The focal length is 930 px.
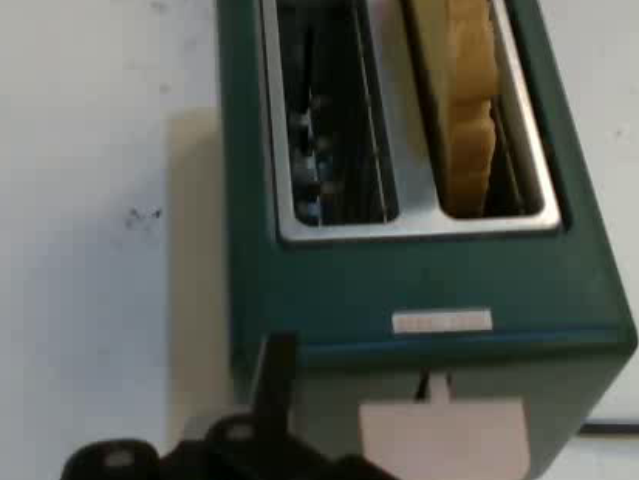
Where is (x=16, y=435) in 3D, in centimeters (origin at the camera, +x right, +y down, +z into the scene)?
(-13.4, 8.6, 42.4)

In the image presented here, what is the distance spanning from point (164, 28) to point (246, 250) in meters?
0.289

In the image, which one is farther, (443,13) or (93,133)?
(93,133)

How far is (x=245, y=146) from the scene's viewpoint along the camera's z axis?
0.315m

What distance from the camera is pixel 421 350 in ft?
0.922

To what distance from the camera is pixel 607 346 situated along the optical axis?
28.8cm

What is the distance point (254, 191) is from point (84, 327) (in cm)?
18.1

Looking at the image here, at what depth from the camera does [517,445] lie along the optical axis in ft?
0.940

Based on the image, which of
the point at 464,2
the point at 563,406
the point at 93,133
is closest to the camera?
the point at 464,2

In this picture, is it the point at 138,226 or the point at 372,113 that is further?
the point at 138,226

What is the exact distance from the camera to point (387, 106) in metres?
0.322

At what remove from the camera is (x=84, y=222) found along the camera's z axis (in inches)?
18.88

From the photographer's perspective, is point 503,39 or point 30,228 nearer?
point 503,39

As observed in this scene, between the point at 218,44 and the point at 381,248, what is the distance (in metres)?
0.109

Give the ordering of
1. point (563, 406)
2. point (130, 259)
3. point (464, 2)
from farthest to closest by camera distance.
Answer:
point (130, 259) > point (563, 406) > point (464, 2)

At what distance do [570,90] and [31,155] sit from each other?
0.303 meters

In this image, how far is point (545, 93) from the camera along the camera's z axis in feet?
1.083

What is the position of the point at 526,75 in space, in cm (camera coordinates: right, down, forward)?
(7.5, -6.0, 33.7)

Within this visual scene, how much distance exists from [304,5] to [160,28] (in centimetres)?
18.5

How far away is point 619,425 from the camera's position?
17.40 inches

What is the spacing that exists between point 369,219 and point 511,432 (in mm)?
100

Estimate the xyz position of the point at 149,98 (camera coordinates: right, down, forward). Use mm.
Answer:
(-95, -79, 520)

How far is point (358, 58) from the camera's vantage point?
363 millimetres
